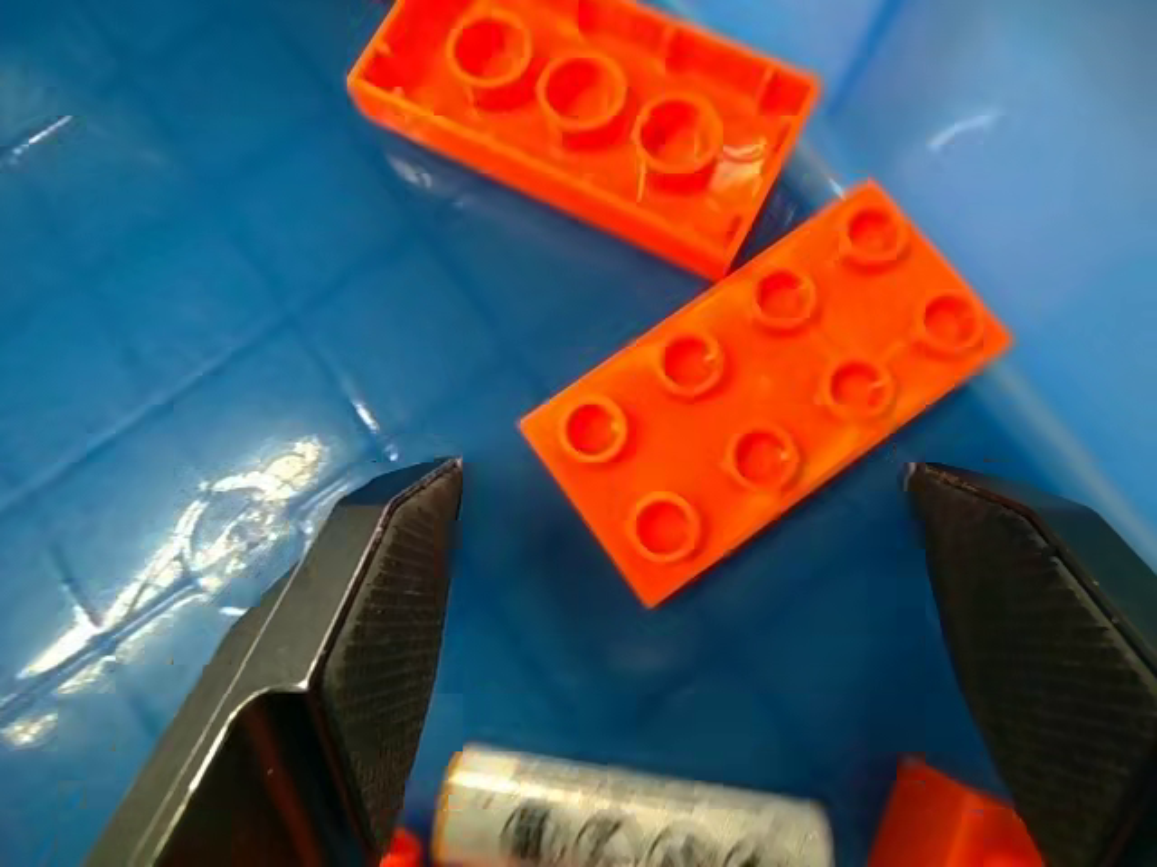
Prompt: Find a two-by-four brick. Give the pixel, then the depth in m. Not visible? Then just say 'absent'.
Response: (767,389), 0.094 meters

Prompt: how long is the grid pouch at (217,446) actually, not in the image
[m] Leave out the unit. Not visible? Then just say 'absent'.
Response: absent

